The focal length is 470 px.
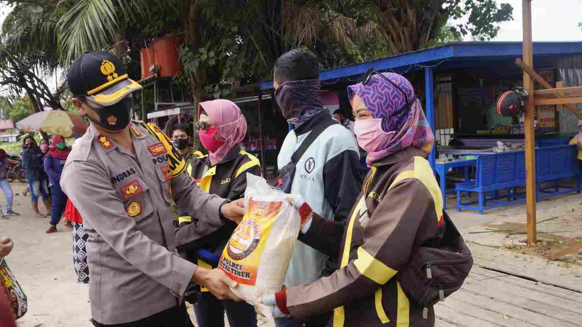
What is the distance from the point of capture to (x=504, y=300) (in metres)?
4.23

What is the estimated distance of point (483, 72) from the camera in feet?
40.8

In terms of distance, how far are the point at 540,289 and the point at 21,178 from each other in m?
21.6

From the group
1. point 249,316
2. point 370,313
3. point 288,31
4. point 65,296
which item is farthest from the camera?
point 288,31

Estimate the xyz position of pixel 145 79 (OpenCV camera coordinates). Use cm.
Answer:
(-367, -212, 1191)

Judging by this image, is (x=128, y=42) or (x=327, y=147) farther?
(x=128, y=42)

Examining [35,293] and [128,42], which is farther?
[128,42]

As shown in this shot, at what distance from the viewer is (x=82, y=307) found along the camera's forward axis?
5.01m

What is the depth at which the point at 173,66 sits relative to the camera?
11273 millimetres

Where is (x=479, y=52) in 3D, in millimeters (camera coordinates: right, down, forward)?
(3146, -1845, 7883)

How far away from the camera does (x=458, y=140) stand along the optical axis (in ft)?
40.4

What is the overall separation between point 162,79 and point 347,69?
616 cm

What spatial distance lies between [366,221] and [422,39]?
408 inches

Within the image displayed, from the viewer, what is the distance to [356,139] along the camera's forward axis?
2189mm

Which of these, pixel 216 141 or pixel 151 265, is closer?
pixel 151 265

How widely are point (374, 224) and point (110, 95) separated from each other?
121 centimetres

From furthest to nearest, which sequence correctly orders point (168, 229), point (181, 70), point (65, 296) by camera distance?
point (181, 70) → point (65, 296) → point (168, 229)

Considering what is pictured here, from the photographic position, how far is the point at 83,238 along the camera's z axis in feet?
9.80

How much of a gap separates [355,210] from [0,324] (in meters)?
1.32

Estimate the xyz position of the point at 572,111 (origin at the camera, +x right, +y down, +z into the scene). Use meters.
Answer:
(3.45, -0.64, 5.79)

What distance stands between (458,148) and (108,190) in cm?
1114

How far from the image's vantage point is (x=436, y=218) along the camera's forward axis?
63.6 inches

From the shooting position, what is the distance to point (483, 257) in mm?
5613
